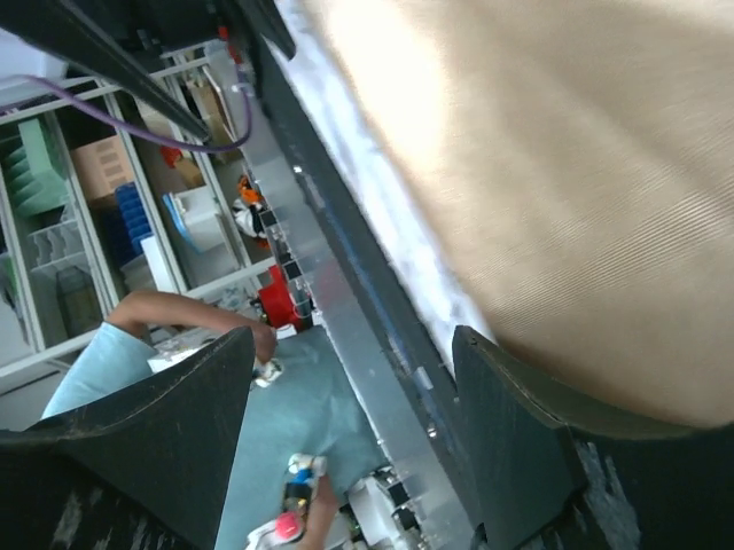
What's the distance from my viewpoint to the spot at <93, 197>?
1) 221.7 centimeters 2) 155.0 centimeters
1
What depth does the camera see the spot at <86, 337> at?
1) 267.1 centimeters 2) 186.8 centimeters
2
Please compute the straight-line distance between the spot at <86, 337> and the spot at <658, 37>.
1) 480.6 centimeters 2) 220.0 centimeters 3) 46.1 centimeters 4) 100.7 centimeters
2
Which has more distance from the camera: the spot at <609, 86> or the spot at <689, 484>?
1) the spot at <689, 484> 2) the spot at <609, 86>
2
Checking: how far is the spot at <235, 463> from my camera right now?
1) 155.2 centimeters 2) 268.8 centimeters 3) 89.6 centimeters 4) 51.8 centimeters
3
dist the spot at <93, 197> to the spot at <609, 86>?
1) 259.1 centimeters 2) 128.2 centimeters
1
